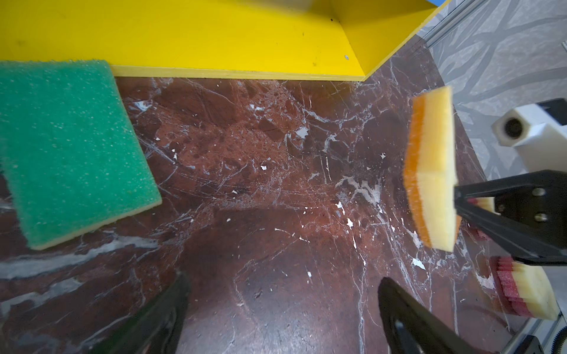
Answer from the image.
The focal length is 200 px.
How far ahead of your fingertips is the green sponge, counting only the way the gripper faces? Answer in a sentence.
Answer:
Depth-wise, along the approach, the green sponge lies in front of the fingers by 6.7cm.
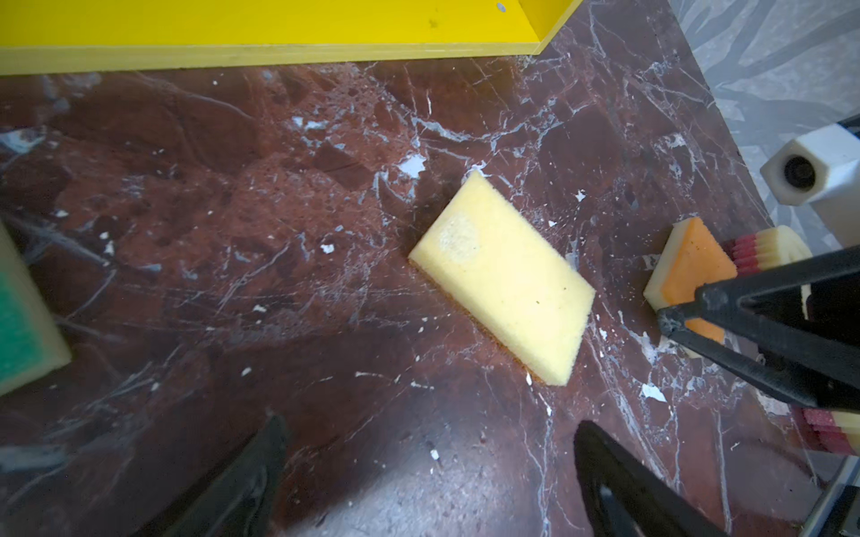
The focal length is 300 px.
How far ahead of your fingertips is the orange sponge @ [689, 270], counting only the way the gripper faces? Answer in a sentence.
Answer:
Depth-wise, along the approach, the orange sponge @ [689, 270] lies in front of the fingers by 17.3cm.
